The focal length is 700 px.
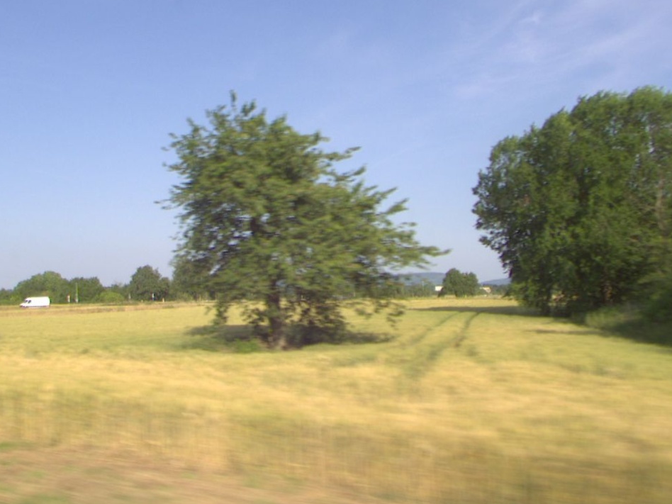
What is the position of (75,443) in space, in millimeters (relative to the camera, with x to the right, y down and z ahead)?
(-3116, 2196, 7894)

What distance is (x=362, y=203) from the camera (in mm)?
25604

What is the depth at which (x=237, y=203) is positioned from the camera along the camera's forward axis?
71.8 feet

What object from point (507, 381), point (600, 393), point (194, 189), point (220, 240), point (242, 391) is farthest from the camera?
point (220, 240)

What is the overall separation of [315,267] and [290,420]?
14926 millimetres

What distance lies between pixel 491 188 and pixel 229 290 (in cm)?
3577

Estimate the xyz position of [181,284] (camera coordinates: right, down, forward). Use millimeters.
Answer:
(-5873, 1172, 25841)

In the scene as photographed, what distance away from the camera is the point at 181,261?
922 inches

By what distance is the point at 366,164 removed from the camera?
91.6 feet

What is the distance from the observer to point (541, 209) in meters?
50.4

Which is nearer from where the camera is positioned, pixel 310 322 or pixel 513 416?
pixel 513 416

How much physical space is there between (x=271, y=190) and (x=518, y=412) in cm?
1620

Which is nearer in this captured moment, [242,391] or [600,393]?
[242,391]

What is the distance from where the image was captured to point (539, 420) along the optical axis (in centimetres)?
726

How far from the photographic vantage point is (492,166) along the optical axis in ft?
174

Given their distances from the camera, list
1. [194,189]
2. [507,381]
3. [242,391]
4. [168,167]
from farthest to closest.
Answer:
[168,167]
[194,189]
[507,381]
[242,391]

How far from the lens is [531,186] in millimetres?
51194

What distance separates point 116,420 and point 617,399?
20.5ft

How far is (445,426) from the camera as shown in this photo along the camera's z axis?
6.87m

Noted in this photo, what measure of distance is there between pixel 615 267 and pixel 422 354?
106 feet

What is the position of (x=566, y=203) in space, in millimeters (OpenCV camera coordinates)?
(15076, -3032, 49088)

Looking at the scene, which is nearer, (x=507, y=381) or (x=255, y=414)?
(x=255, y=414)

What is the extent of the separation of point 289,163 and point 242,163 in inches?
66.0
